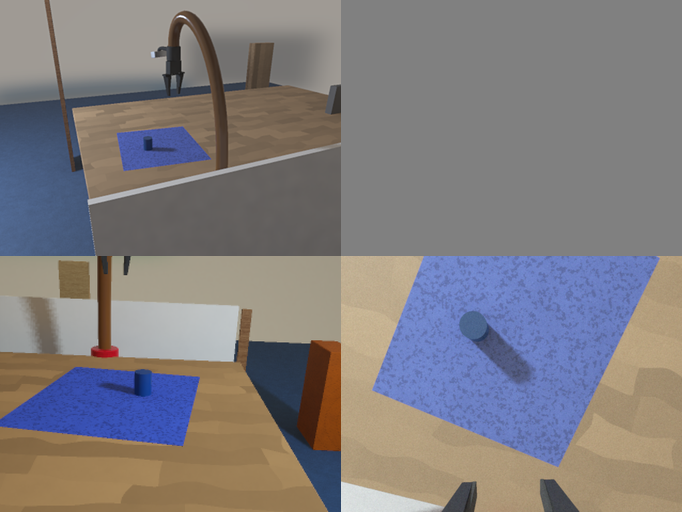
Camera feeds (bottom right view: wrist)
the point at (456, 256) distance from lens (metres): 0.369
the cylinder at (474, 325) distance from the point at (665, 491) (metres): 0.464
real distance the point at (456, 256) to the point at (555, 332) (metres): 0.204
